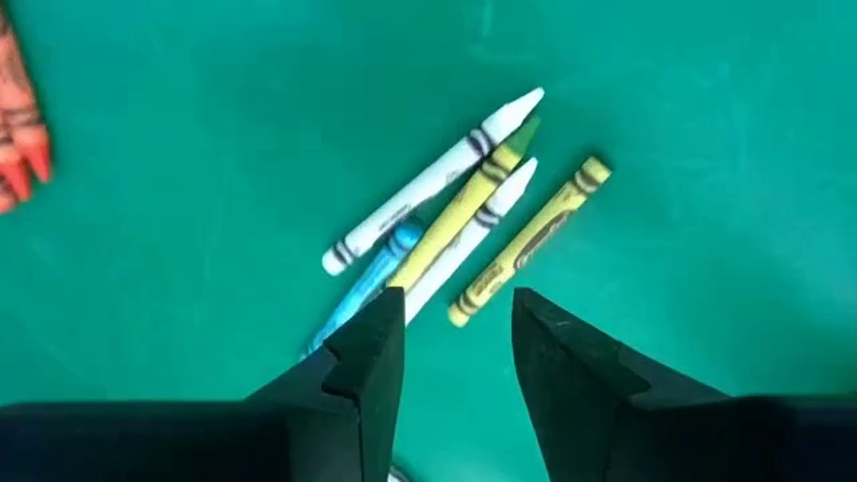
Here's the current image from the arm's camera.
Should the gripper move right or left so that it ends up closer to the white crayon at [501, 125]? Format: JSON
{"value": "right"}
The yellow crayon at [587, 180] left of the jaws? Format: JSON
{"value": false}
